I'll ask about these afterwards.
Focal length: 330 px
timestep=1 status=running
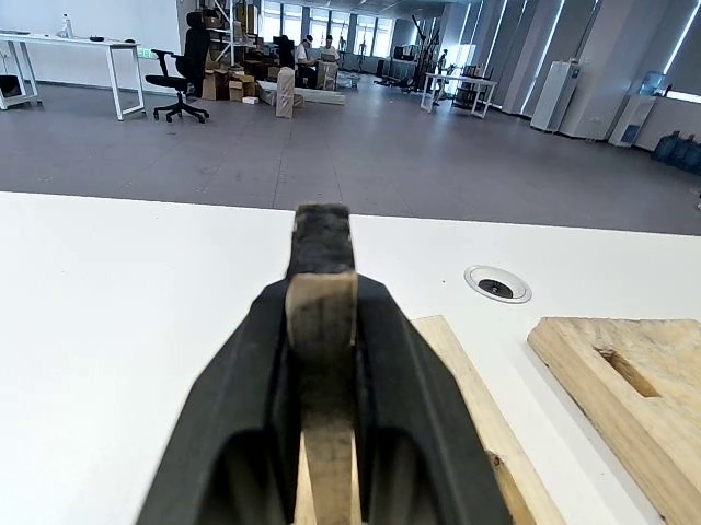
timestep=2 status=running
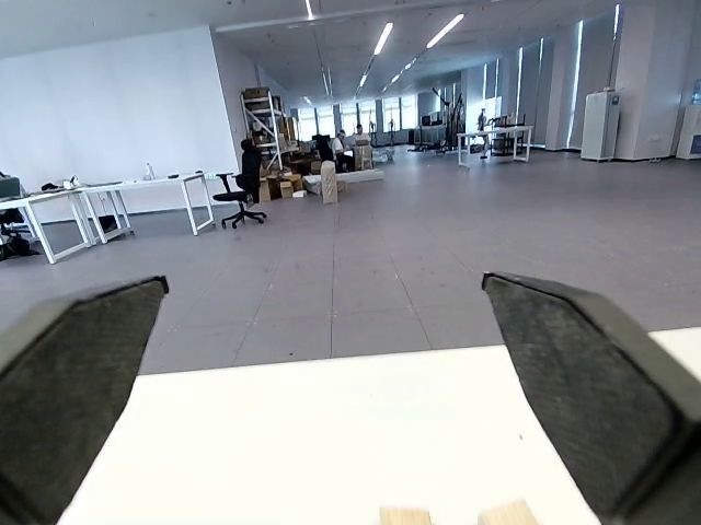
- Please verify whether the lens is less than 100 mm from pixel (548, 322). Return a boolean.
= True
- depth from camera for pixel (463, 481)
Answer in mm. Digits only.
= 291
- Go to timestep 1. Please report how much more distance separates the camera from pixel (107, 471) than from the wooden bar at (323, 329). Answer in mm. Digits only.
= 86
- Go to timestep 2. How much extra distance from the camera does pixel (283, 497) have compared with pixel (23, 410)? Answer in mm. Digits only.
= 246
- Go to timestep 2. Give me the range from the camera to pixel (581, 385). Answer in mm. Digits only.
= 61
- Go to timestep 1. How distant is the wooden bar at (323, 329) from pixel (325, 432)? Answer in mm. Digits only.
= 29
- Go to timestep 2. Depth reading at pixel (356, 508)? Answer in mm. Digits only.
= 280
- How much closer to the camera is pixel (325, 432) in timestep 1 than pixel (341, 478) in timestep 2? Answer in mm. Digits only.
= 229
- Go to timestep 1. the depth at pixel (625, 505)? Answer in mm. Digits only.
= 158
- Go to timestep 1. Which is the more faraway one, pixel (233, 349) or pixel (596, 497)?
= pixel (596, 497)
